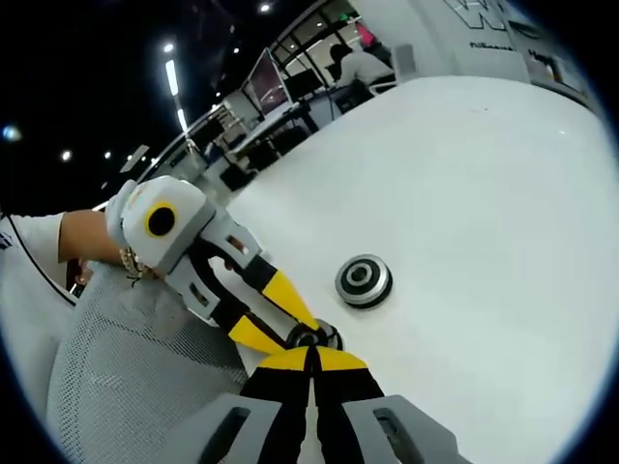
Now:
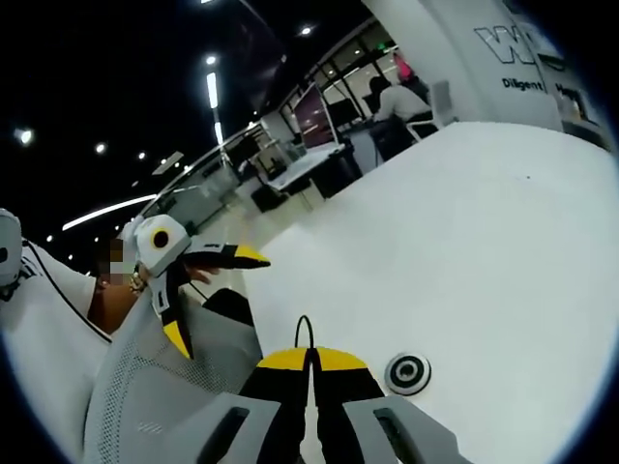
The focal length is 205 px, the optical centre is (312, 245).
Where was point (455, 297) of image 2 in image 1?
[410, 205]
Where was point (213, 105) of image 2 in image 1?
[174, 93]
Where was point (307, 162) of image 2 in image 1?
[263, 124]
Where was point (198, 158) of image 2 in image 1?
[164, 148]
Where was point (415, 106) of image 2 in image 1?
[377, 70]
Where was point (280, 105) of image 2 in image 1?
[242, 84]
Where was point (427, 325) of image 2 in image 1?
[383, 233]
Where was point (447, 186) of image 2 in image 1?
[400, 122]
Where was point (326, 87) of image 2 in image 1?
[288, 61]
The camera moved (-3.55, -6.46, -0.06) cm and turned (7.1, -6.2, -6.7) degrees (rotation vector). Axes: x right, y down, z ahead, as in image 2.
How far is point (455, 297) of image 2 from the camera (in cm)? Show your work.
In image 1: (410, 205)
Lens distortion: too large to triangulate
Depth ≈ 18.8 cm
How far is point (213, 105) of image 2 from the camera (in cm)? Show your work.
In image 1: (174, 93)
Lens distortion: too large to triangulate
Depth ≈ 260.3 cm
